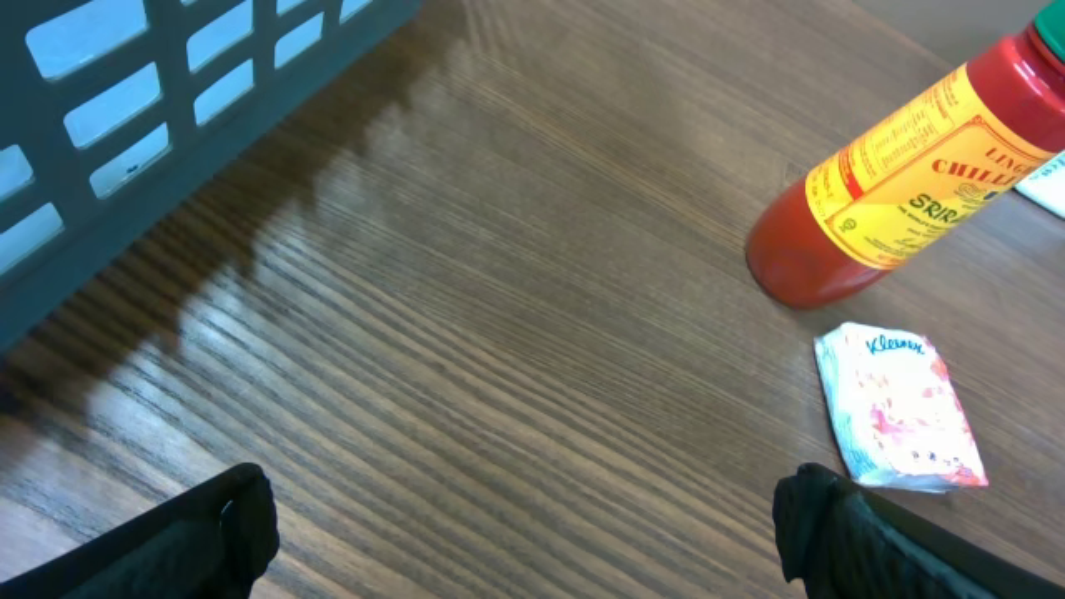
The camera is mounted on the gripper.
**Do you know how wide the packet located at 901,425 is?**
58 millimetres.

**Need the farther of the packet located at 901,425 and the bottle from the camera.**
The packet.

